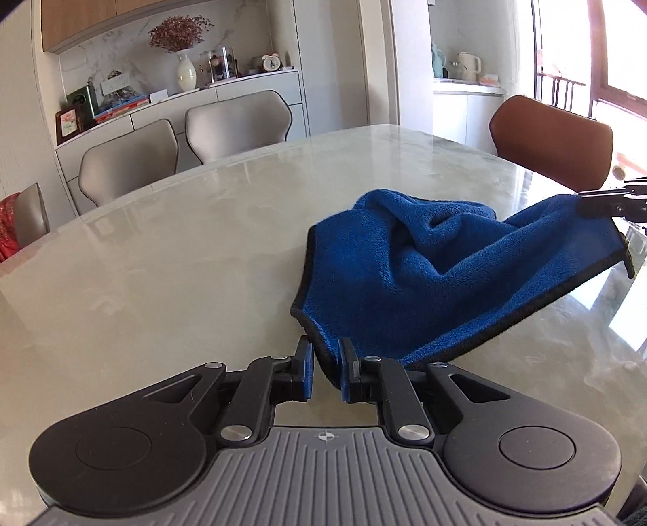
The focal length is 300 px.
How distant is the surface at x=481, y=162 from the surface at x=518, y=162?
48.3cm
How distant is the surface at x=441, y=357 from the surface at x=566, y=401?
12.3cm
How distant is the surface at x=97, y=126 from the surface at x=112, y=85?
41.3cm
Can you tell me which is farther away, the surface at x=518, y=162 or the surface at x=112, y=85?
the surface at x=112, y=85
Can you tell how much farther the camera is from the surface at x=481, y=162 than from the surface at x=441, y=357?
38.3cm
